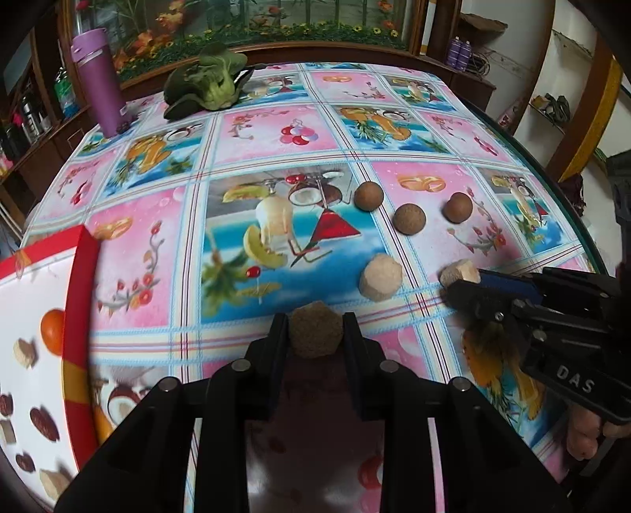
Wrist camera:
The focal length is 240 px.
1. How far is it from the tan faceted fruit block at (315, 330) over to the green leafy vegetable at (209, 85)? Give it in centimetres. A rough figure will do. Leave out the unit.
31
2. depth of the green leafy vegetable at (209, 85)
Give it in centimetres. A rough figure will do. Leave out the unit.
23
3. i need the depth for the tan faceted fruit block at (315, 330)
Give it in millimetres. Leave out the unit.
109
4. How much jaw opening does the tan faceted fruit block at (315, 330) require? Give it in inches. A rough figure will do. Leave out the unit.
1
